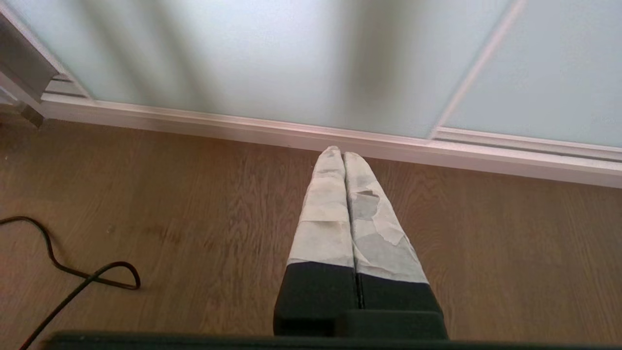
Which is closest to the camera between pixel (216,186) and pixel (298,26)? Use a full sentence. Between pixel (298,26) and pixel (216,186), the nearer to the camera turns out to be pixel (298,26).
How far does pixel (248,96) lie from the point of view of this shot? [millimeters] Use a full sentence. Along the camera's viewing axis, pixel (248,96) is 671 mm out.
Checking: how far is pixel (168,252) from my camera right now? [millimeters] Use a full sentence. Pixel (168,252) lies at roughly 687 mm from the camera.
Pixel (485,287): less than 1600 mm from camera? yes
